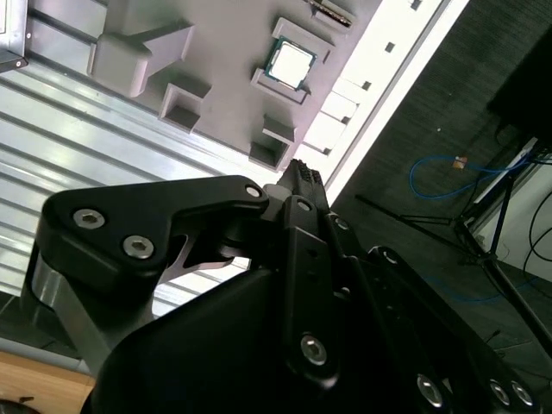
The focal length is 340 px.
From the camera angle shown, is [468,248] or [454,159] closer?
[468,248]

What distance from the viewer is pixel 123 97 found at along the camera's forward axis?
0.356m

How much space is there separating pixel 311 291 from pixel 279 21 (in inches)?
11.12

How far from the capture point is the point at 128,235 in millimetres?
76

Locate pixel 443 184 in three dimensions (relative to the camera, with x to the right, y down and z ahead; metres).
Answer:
(0.671, -0.084, 1.352)

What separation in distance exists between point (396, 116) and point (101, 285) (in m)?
1.284

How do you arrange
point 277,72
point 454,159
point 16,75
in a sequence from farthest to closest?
point 454,159, point 16,75, point 277,72

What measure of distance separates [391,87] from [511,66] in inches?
41.98

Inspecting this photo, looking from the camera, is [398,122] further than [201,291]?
Yes

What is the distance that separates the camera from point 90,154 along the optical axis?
1.287 feet

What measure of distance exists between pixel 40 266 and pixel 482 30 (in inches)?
52.54

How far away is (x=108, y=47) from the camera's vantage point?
0.194 metres

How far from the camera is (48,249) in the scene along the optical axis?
7.2 cm

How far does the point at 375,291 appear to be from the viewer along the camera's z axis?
89 mm

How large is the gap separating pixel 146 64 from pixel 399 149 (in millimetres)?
1219

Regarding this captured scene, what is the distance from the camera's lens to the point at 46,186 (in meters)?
0.417

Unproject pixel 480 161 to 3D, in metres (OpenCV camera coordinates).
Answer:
(0.787, -0.166, 1.295)

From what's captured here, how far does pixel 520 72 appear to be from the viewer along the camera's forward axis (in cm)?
110.8

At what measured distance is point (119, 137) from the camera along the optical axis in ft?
1.245

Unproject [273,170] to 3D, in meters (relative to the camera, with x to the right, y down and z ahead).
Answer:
(-0.001, -0.035, 0.346)

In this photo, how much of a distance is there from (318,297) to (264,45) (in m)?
0.295

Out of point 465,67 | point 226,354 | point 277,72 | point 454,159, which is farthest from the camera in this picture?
point 454,159
